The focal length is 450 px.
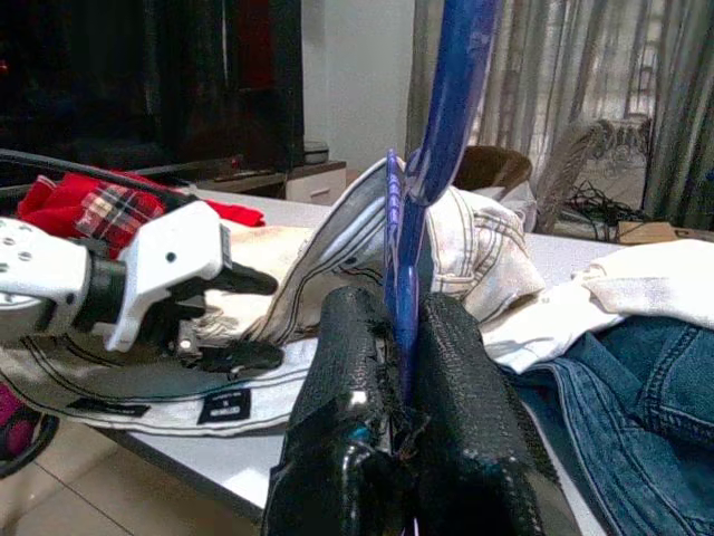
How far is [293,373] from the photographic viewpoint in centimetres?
31.7

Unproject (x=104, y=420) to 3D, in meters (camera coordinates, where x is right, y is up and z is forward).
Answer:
(-0.175, -0.110, 0.313)

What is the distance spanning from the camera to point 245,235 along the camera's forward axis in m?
0.524

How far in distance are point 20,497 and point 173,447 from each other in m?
1.104

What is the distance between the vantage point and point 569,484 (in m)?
0.271

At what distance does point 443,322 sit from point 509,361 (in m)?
0.264

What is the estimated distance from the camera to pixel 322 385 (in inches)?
2.56

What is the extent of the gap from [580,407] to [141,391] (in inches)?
12.01

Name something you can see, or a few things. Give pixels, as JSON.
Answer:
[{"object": "blue wire hanger", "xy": [451, 101]}]

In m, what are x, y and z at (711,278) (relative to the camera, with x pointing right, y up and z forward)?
(0.233, -0.011, 0.295)

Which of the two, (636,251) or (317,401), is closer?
(317,401)

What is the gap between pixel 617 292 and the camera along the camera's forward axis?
1.088 ft

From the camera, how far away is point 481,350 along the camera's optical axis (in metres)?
0.075

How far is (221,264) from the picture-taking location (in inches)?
10.14

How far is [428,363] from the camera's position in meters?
0.074

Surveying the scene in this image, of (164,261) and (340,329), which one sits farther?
(164,261)

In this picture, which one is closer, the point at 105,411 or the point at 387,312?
the point at 387,312

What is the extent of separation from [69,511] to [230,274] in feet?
3.591
